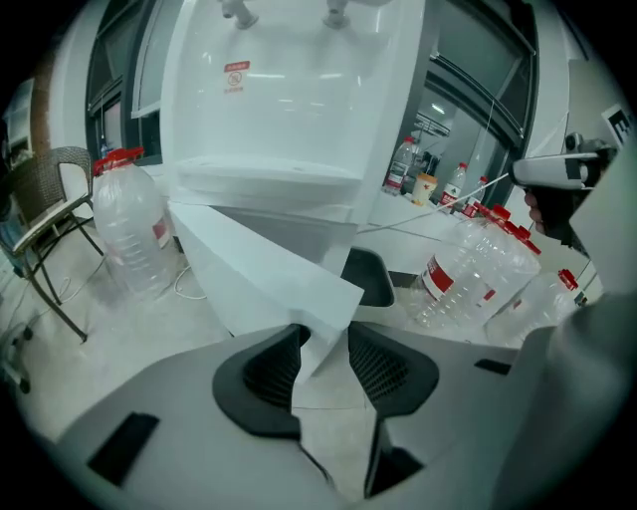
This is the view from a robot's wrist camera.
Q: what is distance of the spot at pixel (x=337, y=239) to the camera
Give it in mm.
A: 262 mm
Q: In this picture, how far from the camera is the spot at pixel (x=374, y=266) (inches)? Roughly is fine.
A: 20 in
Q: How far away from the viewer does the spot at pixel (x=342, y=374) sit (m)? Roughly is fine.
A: 0.37 m
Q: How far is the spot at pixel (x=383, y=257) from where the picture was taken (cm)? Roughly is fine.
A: 57 cm
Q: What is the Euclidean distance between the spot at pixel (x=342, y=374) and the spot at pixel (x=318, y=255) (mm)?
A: 367 mm
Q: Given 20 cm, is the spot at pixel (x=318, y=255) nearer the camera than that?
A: No
